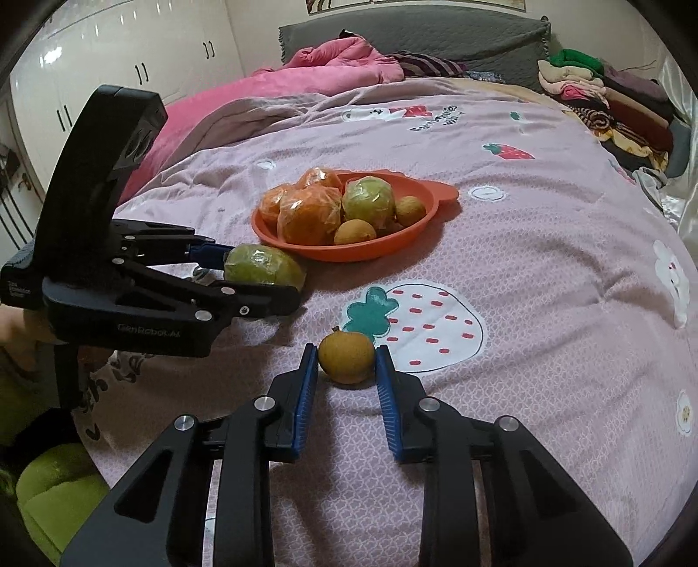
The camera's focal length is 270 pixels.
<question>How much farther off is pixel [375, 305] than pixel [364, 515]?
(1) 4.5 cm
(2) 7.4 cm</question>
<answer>2</answer>
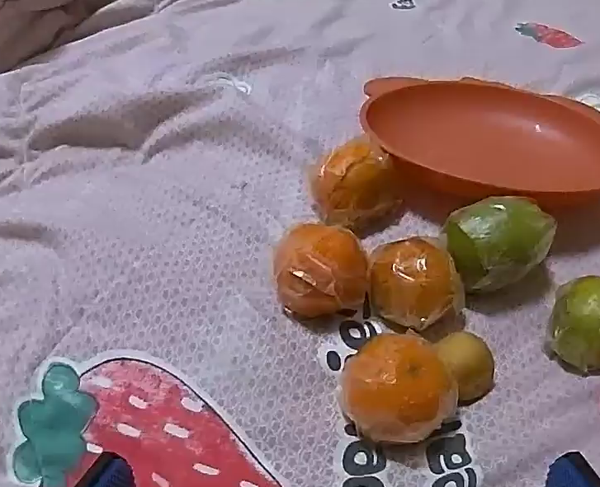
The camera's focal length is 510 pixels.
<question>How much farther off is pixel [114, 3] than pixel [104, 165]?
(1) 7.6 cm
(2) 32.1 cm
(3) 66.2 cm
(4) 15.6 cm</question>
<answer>4</answer>
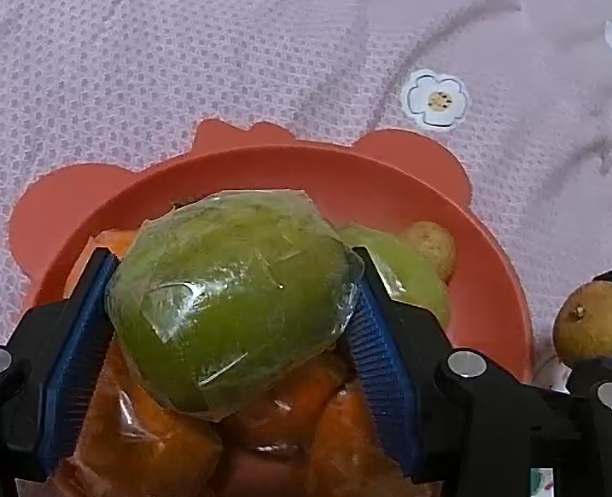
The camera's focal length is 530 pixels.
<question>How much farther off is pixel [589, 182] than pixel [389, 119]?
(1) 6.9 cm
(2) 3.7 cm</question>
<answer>2</answer>
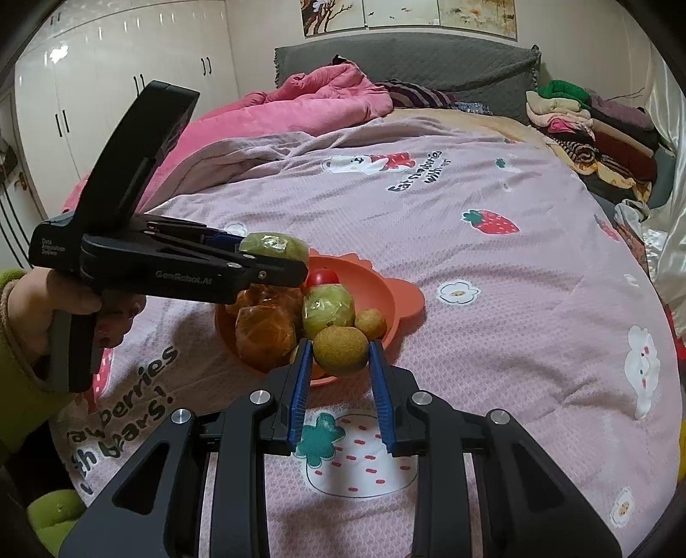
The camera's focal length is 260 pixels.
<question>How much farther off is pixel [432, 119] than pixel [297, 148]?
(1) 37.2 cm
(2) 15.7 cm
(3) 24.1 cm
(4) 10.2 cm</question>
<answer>4</answer>
